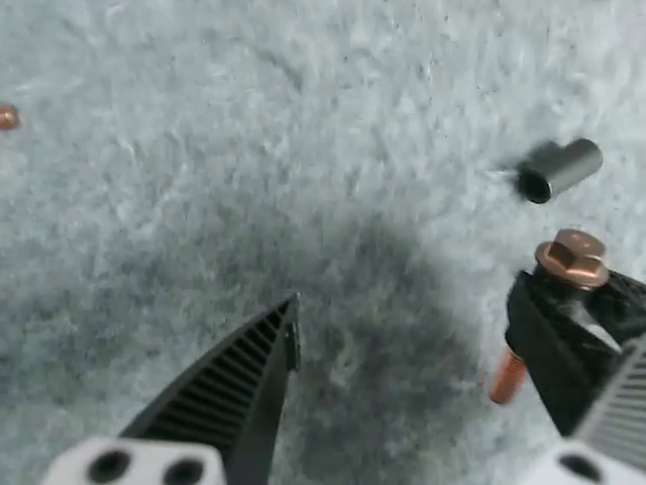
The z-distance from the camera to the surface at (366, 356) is 182 millimeters.
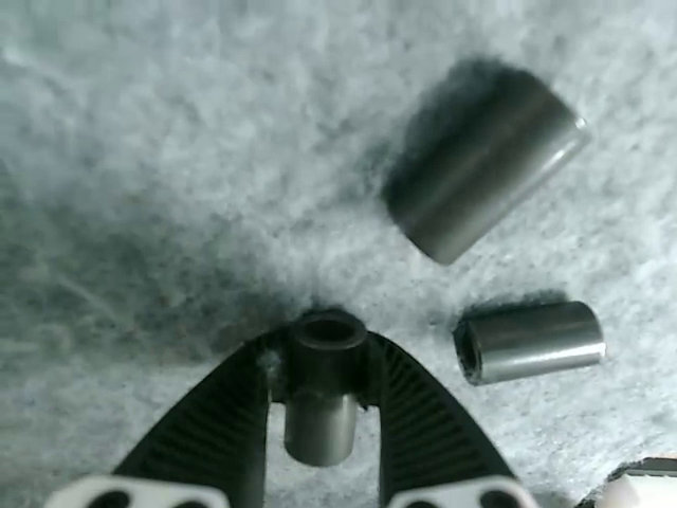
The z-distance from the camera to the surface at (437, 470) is 82 millimeters.
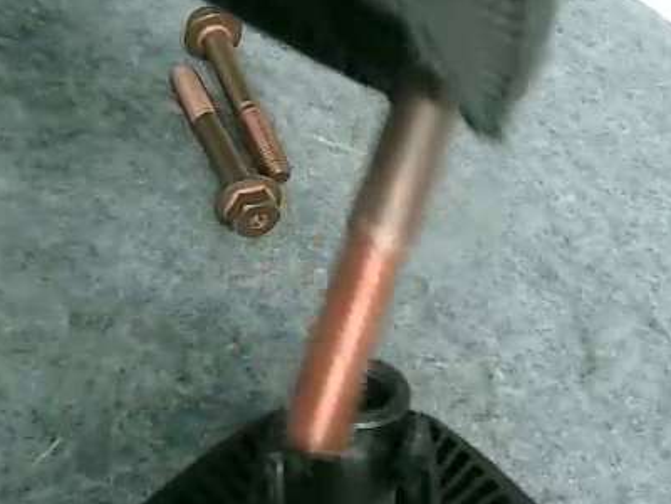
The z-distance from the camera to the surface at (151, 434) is 185 millimeters.
